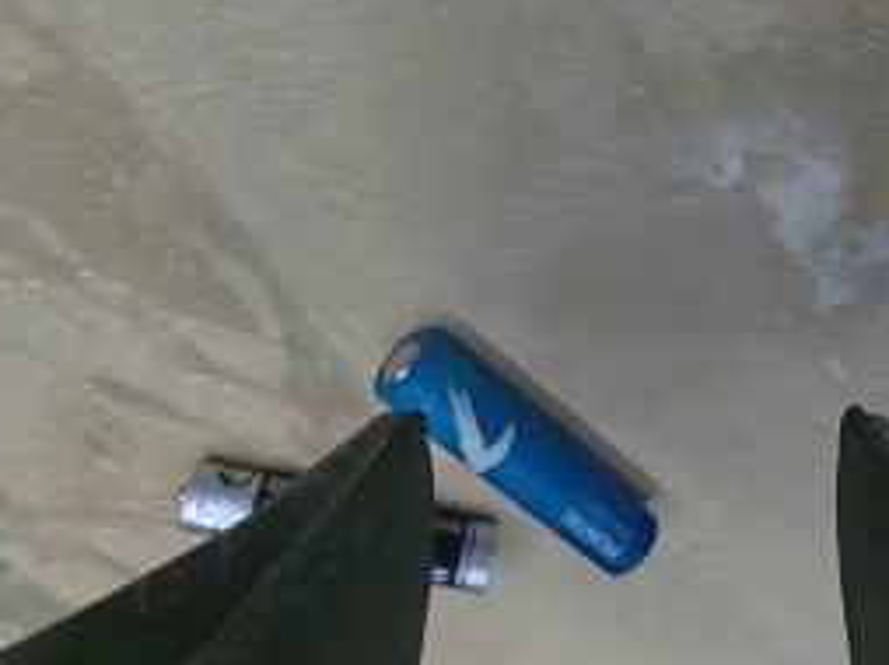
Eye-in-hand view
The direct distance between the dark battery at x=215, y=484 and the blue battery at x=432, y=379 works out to 1.7 inches.
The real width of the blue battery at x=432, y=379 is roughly 0.4 inches.
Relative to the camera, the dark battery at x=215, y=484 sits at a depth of 7.3 inches.
